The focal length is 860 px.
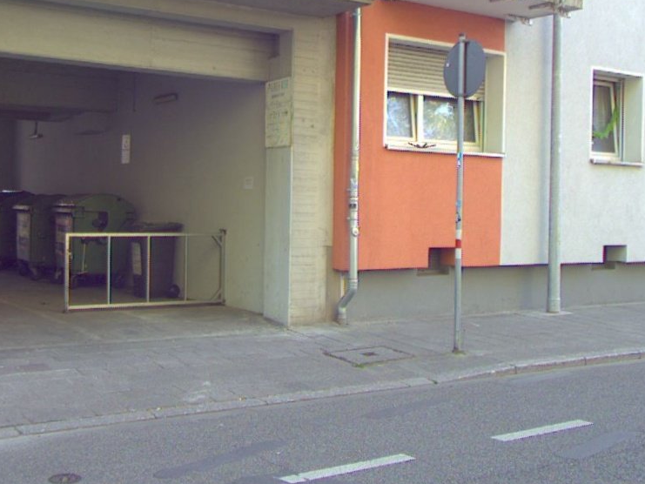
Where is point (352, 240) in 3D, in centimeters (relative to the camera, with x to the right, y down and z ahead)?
(33, -2, 1052)

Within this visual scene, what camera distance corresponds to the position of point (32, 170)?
17.2 meters

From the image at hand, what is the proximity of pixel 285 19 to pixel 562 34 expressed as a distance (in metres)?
4.83

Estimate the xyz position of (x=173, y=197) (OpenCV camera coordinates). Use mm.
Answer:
(-2215, -632, 12517)

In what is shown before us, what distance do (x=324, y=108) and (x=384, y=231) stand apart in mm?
1666

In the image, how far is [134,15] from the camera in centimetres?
932

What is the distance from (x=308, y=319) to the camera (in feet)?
33.7

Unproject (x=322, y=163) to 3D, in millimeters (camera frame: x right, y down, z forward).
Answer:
(-19, -916, 10393)

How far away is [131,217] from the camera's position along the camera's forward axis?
12193 millimetres

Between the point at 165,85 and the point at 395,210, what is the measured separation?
4.10 meters

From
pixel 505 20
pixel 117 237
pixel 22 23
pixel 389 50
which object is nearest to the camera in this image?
pixel 22 23

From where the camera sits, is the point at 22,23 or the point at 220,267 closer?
the point at 22,23

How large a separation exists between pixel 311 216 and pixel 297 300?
968mm

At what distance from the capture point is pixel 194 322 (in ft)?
31.3

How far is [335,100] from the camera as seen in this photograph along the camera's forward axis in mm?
10310

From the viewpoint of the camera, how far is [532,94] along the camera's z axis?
1248 cm

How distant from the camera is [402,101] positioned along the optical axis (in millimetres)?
11540

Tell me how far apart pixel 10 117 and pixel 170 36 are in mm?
10035

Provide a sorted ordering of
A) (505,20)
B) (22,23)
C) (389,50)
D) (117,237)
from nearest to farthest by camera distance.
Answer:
(22,23)
(389,50)
(505,20)
(117,237)

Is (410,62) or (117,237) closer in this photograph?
(410,62)

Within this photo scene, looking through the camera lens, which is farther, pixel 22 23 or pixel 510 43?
pixel 510 43

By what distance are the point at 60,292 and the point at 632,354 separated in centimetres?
716

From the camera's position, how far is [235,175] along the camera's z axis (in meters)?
11.2
